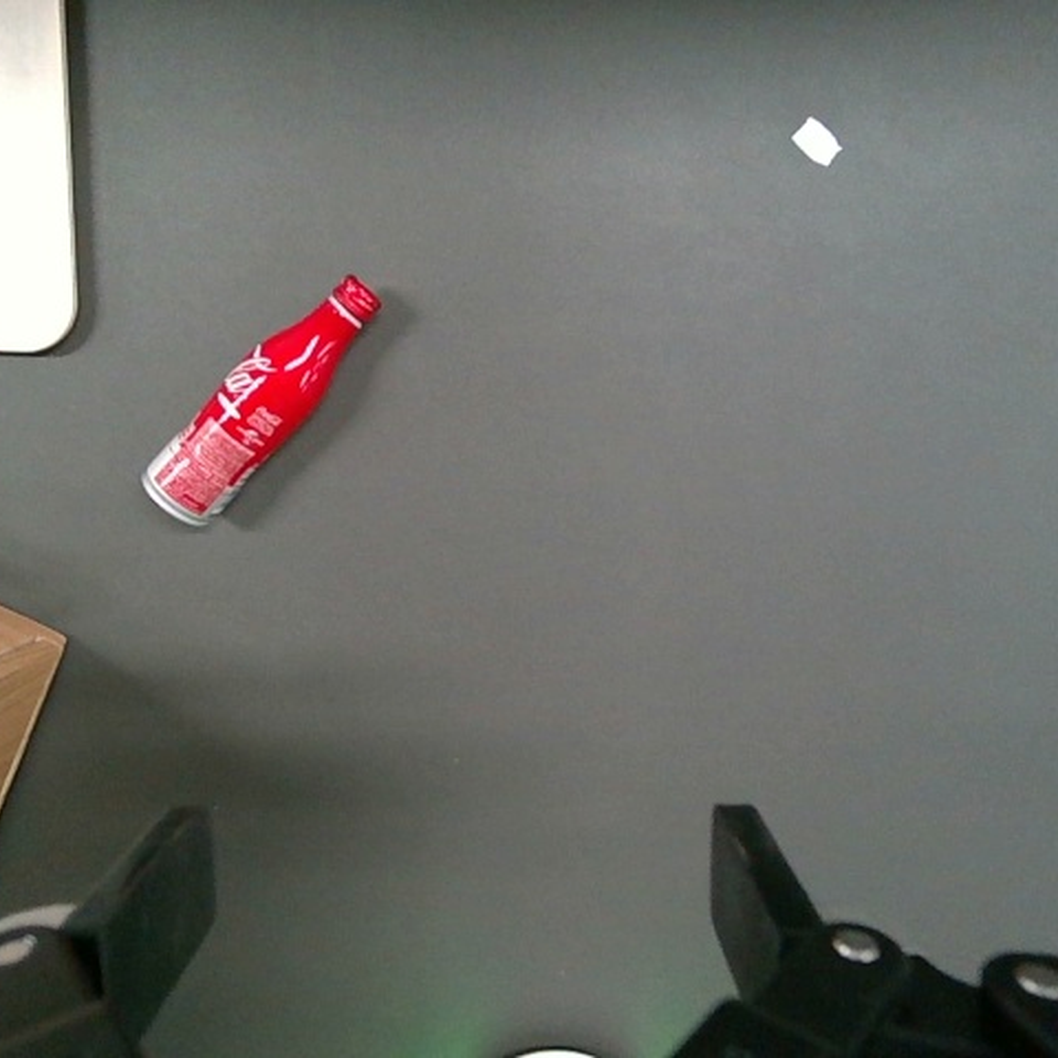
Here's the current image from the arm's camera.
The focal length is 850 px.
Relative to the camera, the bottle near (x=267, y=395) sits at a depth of 0.502 m.
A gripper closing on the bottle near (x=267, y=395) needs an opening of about 0.051 m.
